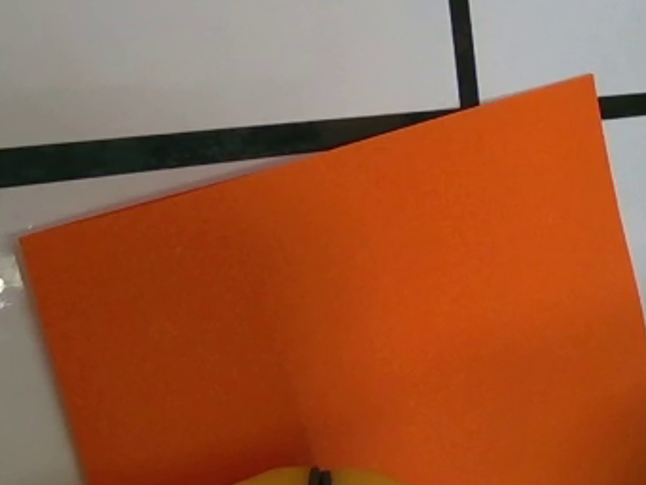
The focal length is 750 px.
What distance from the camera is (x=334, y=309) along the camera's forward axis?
9.8 cm

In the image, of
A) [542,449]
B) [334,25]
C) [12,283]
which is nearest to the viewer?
[12,283]

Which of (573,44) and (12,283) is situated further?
(573,44)

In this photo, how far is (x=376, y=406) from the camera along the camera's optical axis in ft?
0.333

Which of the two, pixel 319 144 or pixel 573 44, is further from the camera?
pixel 573 44

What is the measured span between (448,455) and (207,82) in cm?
6.3

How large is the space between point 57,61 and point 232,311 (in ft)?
0.112

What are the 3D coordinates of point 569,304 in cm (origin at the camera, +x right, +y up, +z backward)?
(4.0, -1.0, -12.2)

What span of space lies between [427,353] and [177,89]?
5.0cm

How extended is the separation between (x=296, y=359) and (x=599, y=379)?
0.198ft

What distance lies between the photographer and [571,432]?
123mm

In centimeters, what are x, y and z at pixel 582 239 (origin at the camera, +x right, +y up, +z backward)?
(4.3, 0.0, -12.4)

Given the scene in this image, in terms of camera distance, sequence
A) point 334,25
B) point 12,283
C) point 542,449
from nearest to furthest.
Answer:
point 12,283 → point 334,25 → point 542,449

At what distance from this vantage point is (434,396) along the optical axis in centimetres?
10.7

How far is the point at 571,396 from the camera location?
0.123m

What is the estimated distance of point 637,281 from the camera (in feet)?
0.435

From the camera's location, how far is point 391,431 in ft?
0.338

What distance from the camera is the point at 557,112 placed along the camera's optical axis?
12.0 cm

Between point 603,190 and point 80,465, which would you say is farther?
point 603,190

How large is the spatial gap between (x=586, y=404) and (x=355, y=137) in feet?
0.206

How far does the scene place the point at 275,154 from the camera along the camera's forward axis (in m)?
0.092

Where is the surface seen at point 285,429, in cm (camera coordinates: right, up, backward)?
(-0.5, -2.3, -9.4)
